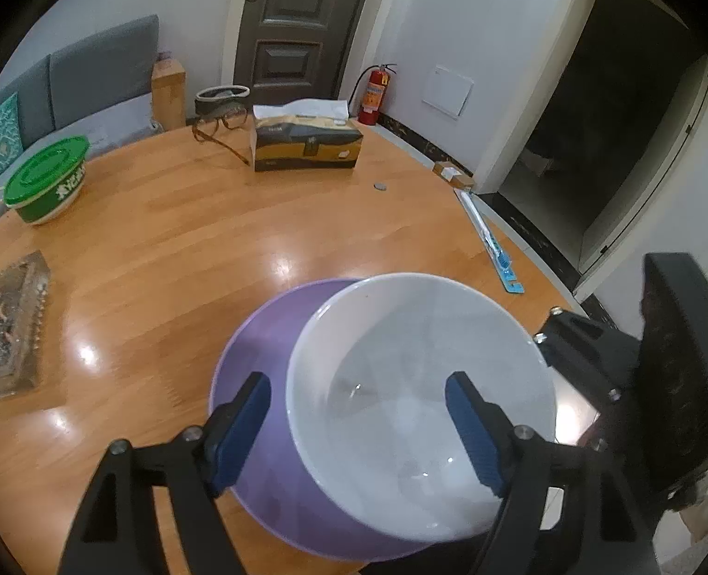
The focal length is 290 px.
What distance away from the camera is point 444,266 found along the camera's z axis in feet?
1.062

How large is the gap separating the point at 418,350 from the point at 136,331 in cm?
22.4

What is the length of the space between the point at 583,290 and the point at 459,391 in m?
1.537

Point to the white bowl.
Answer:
[420,403]

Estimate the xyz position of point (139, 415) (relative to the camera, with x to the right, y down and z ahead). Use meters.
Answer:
(-0.160, 0.092, 0.150)

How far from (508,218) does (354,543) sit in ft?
5.519

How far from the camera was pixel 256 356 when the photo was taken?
0.179 m

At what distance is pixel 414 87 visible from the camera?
1496mm

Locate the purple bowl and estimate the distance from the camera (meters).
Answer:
(263, 357), 0.183 meters

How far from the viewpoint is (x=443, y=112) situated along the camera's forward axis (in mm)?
1433

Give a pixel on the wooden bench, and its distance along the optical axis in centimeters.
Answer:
(174,246), 25.1 centimeters

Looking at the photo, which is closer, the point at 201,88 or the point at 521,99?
the point at 521,99

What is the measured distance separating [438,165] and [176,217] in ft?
4.972

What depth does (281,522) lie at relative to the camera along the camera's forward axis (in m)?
0.116

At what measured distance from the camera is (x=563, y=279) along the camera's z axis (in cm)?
122.3

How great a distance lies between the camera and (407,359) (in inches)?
5.84

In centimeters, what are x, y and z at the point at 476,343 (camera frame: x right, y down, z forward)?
(6.5, 2.9, 13.9)

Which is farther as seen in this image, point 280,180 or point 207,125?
point 207,125

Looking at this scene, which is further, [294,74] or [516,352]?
[294,74]

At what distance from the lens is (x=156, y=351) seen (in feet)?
0.604
